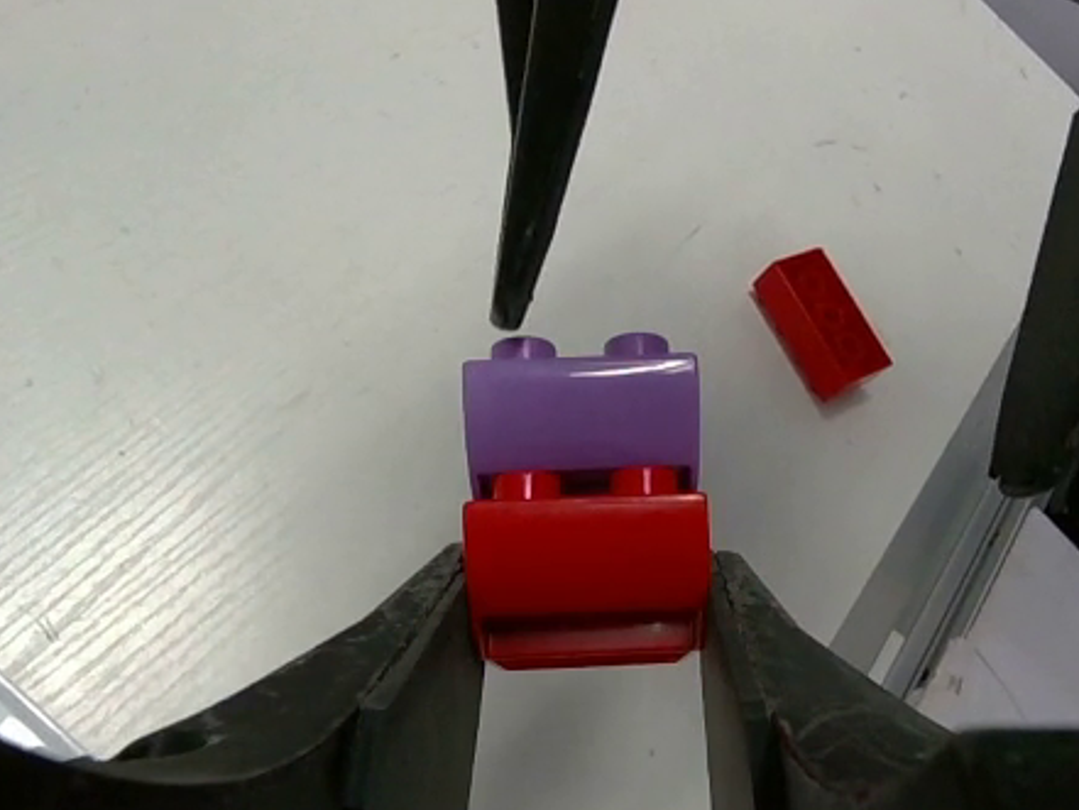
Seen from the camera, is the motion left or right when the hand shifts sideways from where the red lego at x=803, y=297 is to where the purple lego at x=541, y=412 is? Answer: left
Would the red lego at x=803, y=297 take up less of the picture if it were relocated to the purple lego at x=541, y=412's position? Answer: no
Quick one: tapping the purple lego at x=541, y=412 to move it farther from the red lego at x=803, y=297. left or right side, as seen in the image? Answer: right
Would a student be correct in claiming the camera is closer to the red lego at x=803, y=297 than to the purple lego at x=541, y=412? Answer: no
